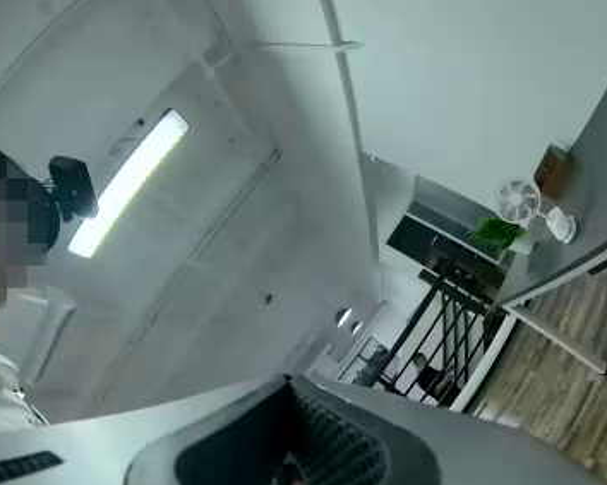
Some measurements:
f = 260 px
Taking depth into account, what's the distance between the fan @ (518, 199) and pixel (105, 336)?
around 3.61 metres
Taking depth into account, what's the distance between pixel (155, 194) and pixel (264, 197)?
around 1.59 metres
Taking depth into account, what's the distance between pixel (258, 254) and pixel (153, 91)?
around 2.83 metres
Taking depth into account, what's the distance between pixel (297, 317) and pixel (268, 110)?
around 4.44 metres
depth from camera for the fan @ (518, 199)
around 0.66 metres
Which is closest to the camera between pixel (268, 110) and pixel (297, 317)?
pixel (268, 110)
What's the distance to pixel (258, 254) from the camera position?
around 4.08 metres
